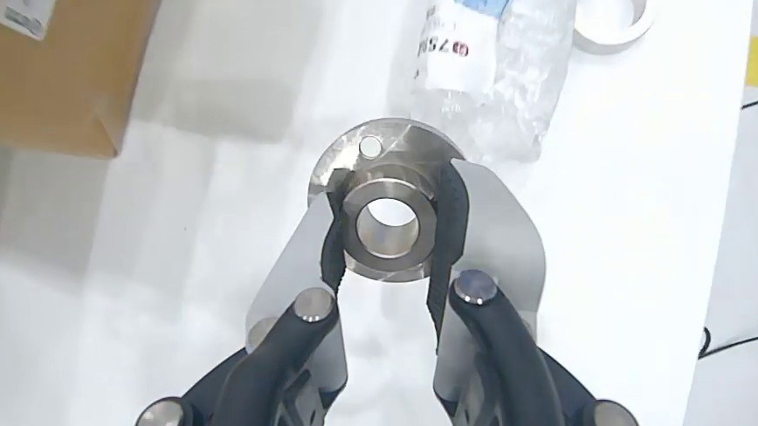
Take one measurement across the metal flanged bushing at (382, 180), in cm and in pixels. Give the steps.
Real span ≈ 4.8 cm
Edges: (356, 272), (401, 117)
Span in pixels = √((401 - 356)² + (272 - 117)²) = 161 px
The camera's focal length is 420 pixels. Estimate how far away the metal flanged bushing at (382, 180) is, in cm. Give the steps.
Distance = focal length · real span / span in pixels = 420 · 4.8 / 161 = 12.5 cm
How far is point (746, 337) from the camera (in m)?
0.753
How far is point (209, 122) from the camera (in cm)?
26.6
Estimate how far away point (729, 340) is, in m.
0.756
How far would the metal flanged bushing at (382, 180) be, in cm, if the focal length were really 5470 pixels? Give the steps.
Distance = focal length · real span / span in pixels = 5470 · 4.8 / 161 = 163.1 cm
